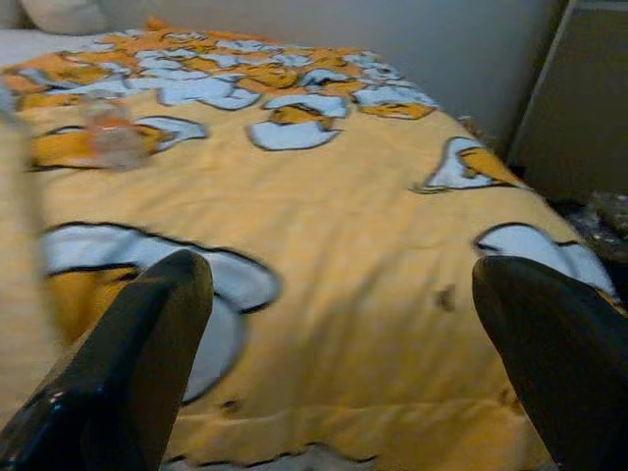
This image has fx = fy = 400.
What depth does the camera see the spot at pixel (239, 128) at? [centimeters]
51.3cm
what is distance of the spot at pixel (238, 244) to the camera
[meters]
0.324m
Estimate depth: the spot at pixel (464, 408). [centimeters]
31.5cm
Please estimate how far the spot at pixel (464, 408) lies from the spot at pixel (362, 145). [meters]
0.316m
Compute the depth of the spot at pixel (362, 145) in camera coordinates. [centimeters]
50.3cm
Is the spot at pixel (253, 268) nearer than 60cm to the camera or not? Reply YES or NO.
YES
